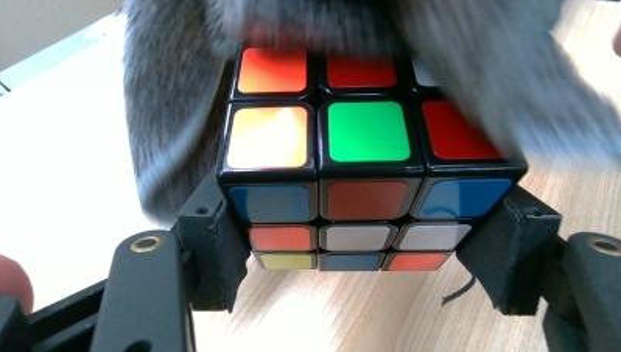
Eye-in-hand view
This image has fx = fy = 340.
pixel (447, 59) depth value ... 0.072 m.
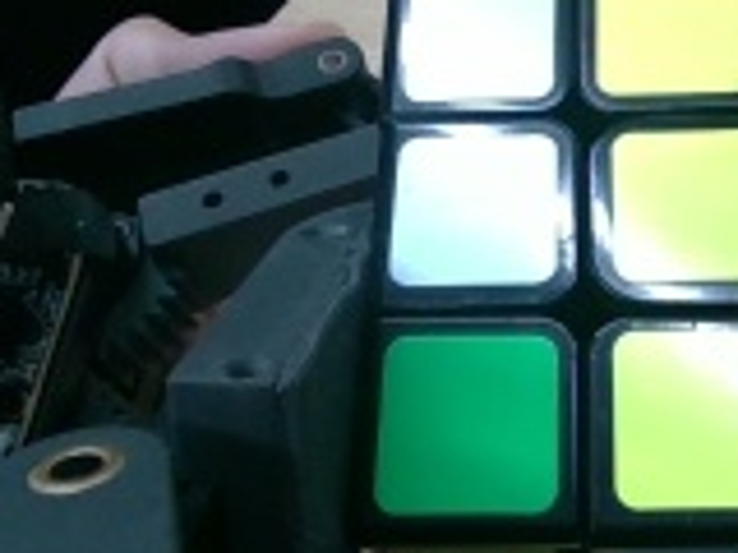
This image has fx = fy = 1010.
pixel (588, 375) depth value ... 0.080 m.
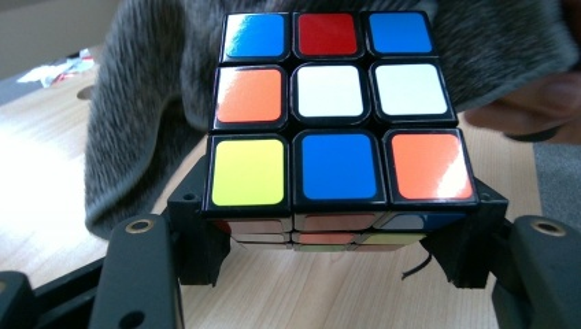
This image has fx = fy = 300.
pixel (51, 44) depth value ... 1.404 m.
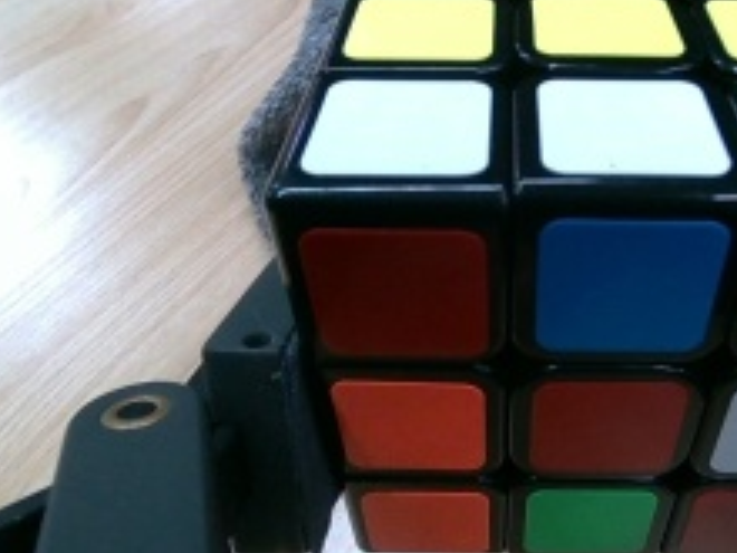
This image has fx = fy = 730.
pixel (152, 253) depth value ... 0.235 m.
